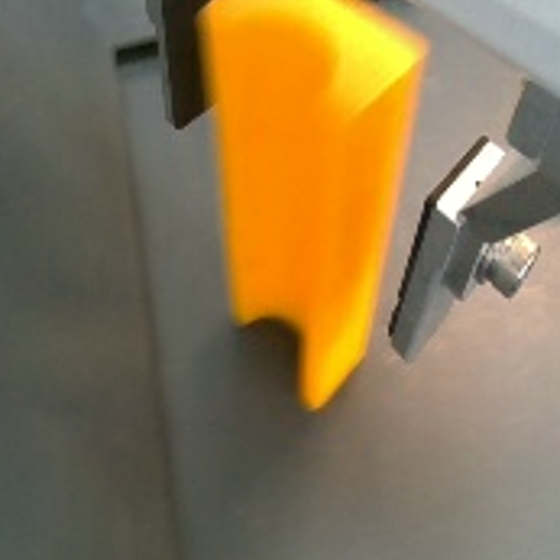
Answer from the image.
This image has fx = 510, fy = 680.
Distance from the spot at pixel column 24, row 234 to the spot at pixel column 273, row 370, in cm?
9.5 cm
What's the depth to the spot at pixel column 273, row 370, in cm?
19.4 cm
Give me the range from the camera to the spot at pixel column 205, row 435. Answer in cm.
18.2 cm
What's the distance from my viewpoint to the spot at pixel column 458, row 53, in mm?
289 mm
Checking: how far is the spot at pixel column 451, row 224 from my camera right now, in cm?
10.6 cm
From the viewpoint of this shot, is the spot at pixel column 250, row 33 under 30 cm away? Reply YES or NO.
YES
